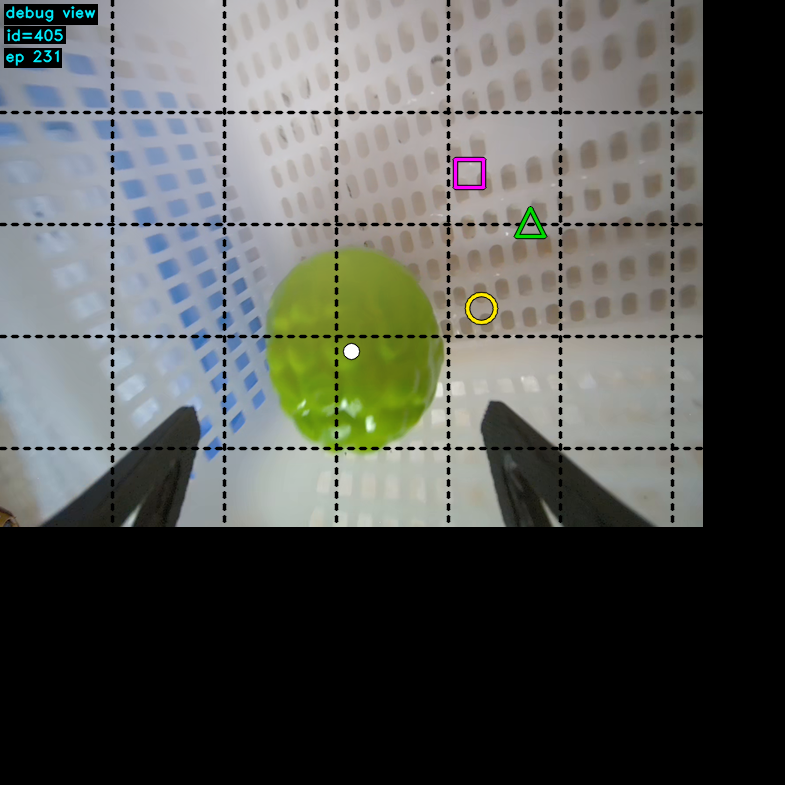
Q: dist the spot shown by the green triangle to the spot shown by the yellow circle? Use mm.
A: 44
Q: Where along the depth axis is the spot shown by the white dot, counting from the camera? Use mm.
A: 100
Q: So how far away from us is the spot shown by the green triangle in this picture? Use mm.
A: 135
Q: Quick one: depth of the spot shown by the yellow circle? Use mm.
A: 152
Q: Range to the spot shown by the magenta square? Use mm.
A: 134
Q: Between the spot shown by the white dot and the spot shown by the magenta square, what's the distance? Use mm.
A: 90
